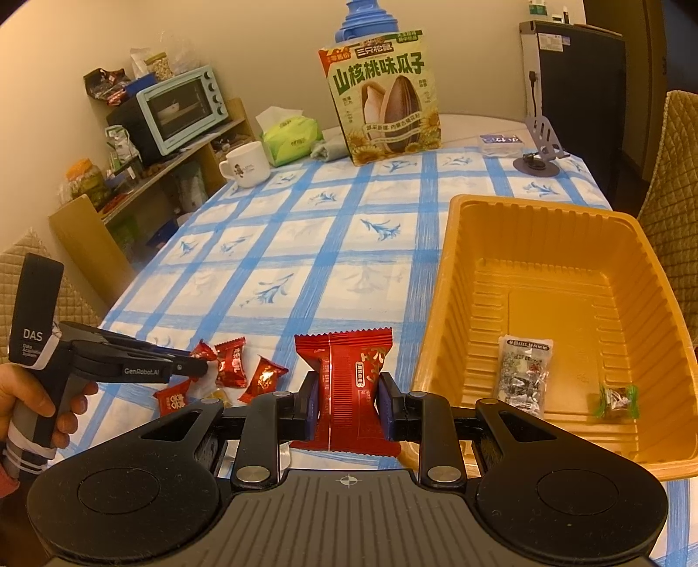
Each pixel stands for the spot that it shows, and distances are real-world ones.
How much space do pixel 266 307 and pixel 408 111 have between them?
45.2 centimetres

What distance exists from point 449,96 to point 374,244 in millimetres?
1009

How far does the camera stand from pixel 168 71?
942 mm

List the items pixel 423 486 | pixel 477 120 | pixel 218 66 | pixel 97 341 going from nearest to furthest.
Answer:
pixel 423 486
pixel 97 341
pixel 477 120
pixel 218 66

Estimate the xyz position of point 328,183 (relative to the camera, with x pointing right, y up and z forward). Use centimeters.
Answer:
(-3.5, 21.9, 57.7)

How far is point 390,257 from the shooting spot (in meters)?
0.378

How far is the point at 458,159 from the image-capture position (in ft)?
1.773

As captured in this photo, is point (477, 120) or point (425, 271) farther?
point (477, 120)

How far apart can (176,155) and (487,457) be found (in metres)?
1.345

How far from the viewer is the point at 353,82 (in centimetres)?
48.4

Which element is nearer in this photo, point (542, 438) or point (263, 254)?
point (542, 438)

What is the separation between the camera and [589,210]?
26.3cm

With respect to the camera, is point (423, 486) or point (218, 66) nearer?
point (423, 486)

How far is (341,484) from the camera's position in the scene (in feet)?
0.180

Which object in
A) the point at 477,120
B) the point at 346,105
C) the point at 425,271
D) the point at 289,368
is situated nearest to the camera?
the point at 289,368

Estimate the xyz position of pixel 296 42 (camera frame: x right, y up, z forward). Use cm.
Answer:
(-20.5, 104.7, 100.2)

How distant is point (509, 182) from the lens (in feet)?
1.475

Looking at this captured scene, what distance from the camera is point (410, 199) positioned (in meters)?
0.467

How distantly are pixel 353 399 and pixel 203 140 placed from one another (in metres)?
1.336

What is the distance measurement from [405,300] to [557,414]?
182 mm

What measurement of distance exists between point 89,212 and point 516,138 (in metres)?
1.101

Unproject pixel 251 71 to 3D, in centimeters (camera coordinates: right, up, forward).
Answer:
(-42.6, 101.5, 113.1)

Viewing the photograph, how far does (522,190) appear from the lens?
0.428 meters
